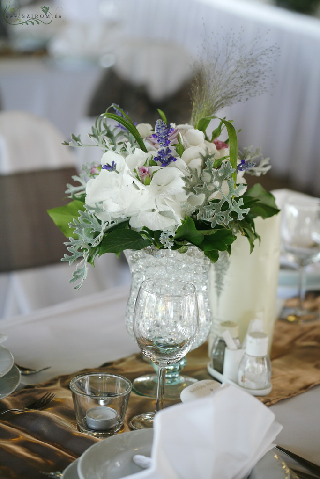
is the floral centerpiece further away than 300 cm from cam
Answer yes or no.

No.

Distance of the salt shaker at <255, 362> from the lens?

114.1 cm.

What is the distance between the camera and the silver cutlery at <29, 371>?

120.1 cm.

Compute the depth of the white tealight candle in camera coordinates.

102.5 cm.

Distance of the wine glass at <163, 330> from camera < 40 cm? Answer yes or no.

No.

